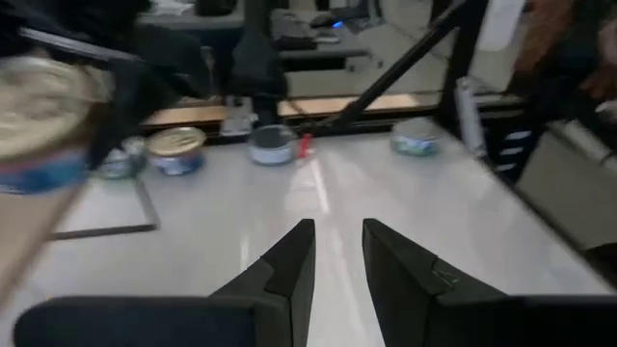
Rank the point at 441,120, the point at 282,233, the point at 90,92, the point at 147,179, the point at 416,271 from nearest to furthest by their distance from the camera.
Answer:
the point at 416,271
the point at 90,92
the point at 282,233
the point at 147,179
the point at 441,120

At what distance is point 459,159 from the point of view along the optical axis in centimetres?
54.8

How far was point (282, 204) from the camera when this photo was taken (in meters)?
0.45

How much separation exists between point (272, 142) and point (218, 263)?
0.23 m

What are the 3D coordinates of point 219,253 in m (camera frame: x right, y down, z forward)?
(-0.112, 0.092, 0.380)

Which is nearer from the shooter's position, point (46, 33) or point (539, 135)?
point (46, 33)

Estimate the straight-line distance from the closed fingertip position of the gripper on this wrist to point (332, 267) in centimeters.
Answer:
27.0

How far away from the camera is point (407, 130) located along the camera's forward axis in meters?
0.56

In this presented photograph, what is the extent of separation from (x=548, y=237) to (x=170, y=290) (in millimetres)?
468

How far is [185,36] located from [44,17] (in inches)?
3.44

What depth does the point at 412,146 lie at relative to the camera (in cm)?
54.4

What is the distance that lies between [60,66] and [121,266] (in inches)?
9.86

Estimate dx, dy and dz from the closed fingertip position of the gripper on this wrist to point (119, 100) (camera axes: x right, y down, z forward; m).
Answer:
(-0.132, -0.068, 0.087)

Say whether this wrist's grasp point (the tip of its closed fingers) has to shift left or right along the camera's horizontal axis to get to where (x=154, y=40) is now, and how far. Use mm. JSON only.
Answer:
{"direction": "left", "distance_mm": 107}

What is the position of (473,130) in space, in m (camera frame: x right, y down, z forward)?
(0.299, -0.086, 0.570)

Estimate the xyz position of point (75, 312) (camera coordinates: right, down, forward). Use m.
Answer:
(-0.027, 0.015, 0.035)

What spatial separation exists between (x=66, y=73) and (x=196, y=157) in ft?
1.06

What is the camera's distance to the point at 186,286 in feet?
1.13

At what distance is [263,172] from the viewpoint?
1.683 ft

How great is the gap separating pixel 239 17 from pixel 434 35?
1.807 feet

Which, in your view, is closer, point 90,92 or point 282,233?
point 90,92

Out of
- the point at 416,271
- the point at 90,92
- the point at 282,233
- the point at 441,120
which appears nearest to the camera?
the point at 416,271

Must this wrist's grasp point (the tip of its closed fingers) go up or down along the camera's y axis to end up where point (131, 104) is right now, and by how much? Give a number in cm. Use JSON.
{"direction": "up", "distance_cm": 6.6}

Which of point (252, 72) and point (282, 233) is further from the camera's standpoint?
point (252, 72)

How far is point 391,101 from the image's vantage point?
70.6cm

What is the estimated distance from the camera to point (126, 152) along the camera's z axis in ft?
1.64

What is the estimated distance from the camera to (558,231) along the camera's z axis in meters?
0.41
